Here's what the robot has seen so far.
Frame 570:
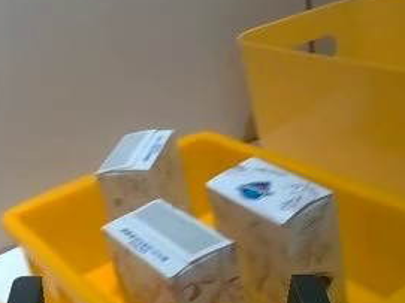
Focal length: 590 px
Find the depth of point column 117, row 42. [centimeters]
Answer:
50.1 cm
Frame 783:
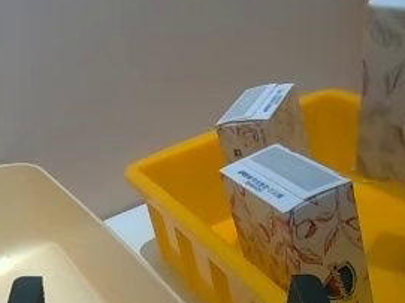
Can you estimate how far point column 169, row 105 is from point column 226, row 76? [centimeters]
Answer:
5.8 cm
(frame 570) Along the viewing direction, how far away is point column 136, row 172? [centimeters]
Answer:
34.1 cm
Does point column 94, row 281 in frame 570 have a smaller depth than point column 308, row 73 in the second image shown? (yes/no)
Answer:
yes
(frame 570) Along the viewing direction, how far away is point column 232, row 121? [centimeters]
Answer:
60.5 cm
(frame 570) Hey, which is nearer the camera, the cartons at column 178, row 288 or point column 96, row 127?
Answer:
the cartons at column 178, row 288
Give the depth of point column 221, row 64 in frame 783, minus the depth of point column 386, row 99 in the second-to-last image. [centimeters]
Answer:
10.0 cm
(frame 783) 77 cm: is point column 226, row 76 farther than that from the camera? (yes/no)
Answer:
no
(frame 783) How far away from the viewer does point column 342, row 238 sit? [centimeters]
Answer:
26.8 cm
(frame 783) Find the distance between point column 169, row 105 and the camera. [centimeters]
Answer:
50.9 cm
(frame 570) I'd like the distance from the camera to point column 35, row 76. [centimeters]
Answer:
46.2 cm
